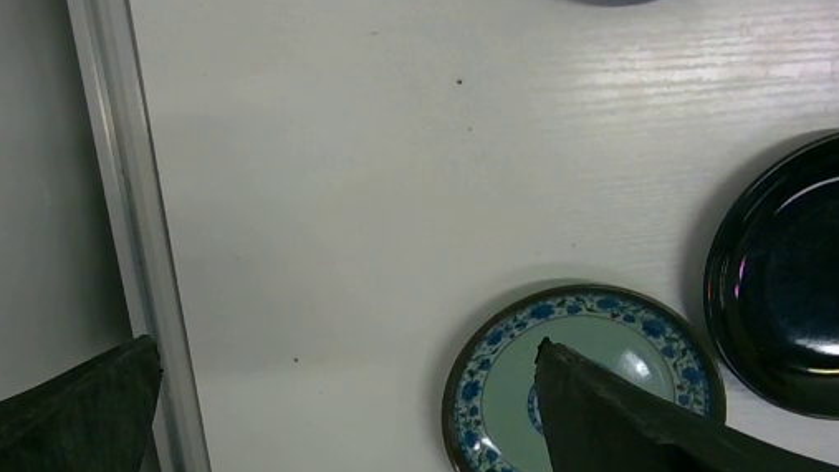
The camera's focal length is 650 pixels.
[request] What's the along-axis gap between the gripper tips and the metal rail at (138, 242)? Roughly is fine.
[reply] 198 millimetres.
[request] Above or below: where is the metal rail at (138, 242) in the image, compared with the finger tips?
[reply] Above.
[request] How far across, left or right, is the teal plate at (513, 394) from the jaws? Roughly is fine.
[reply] 85 millimetres to the right.
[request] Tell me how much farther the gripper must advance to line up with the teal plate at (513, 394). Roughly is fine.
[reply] 101 millimetres.
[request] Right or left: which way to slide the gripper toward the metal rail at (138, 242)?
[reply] Left.
